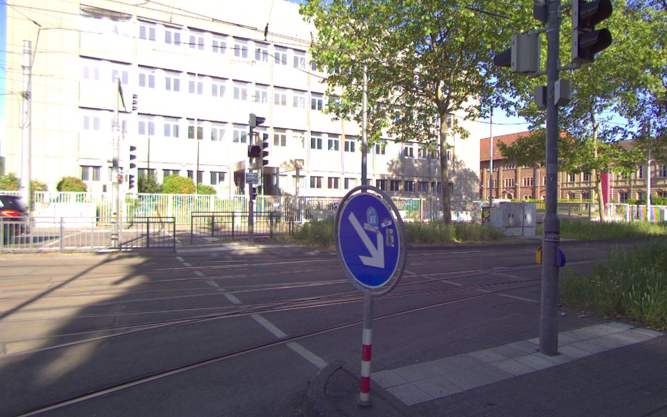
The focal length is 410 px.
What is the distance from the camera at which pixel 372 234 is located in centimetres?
250

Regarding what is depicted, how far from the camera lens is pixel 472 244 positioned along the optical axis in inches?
585

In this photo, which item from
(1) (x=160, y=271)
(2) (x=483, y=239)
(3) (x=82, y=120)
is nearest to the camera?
(1) (x=160, y=271)

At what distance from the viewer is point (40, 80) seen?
126ft

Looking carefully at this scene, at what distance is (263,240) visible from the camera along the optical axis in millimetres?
14164

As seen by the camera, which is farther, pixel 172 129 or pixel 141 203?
pixel 172 129

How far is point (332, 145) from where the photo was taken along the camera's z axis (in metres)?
52.1

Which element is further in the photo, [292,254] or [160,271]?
[292,254]

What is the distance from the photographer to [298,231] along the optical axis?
15.3 m

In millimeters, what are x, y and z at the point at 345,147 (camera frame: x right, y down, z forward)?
(1642, -7472, 52835)

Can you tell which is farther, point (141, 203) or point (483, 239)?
point (141, 203)

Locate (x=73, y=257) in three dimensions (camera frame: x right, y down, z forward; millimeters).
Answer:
(-6656, 1213, 10979)

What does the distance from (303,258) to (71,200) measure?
64.4ft

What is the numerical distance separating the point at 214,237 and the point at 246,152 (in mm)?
25235

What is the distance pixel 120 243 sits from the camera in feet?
44.4

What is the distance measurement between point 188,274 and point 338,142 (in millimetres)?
44769

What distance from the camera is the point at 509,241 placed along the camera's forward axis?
1570 cm

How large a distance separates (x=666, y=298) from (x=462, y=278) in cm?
378

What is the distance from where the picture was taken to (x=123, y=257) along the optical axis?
1107cm

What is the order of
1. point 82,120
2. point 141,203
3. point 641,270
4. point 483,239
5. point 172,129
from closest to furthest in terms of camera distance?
point 641,270
point 483,239
point 141,203
point 82,120
point 172,129

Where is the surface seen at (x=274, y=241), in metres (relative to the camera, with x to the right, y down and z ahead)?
(-1.97, 1.06, 14.15)

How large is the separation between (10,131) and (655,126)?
182 feet

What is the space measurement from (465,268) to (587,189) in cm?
7352
